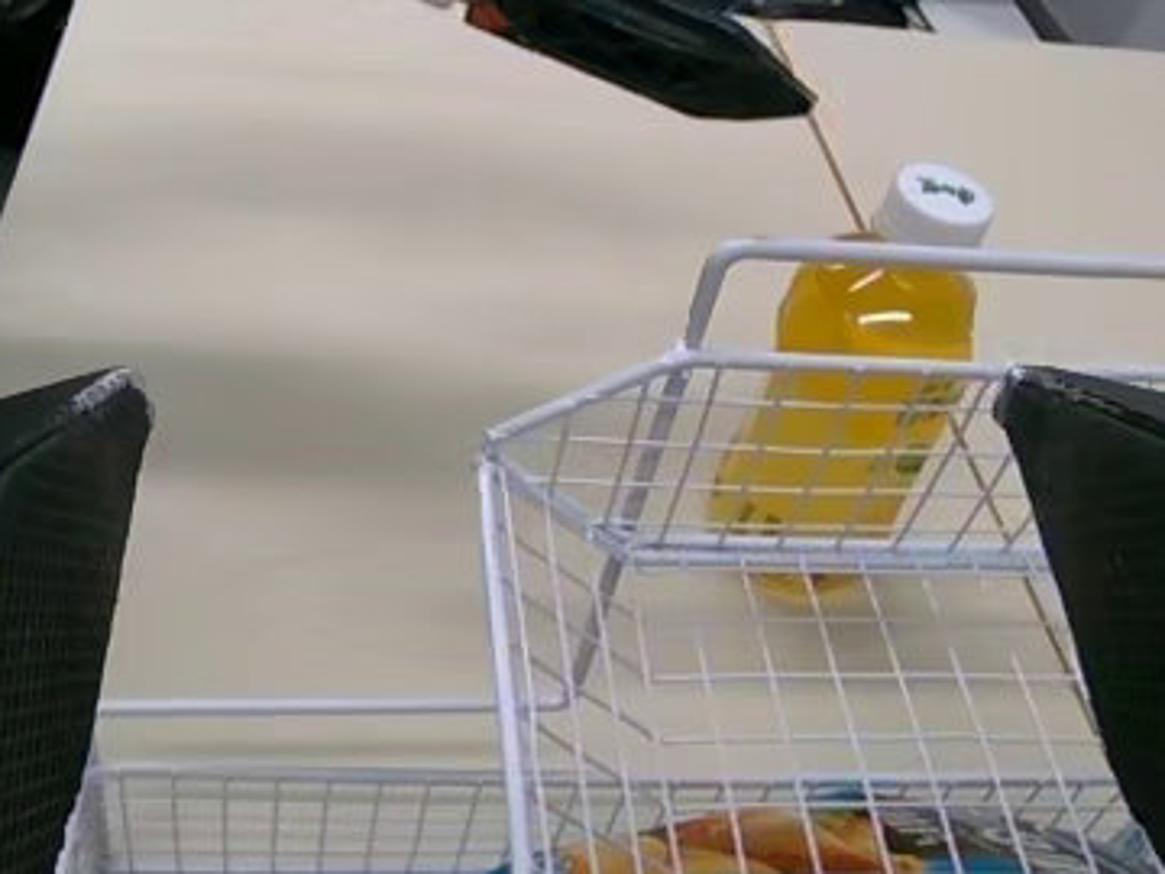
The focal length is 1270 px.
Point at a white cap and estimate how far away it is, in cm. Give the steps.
Position in the image: (930, 205)
Endpoints: (881, 203), (991, 203)
Apparent size = 991 - 881 = 110 px
Actual size ≈ 3.1 cm
Distance from the camera = focal length × actual size / apparent size = 1270 × 3.1 / 110 = 35.8 cm
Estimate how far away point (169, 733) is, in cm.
38.6
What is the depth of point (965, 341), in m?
0.378
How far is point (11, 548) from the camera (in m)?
0.074
